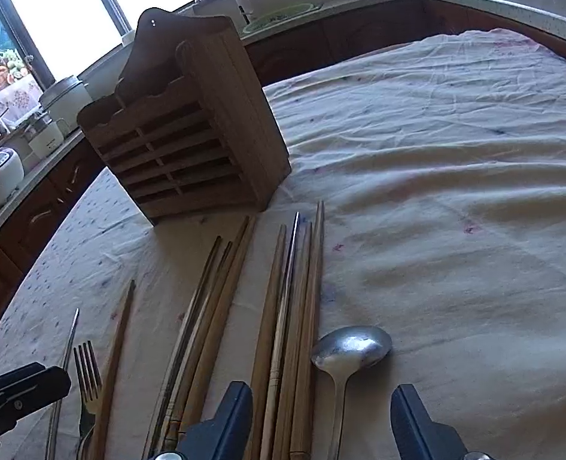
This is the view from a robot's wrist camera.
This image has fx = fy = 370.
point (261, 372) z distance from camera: 16.1 centimetres
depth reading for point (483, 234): 17.4 centimetres
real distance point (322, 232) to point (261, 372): 9.9 centimetres
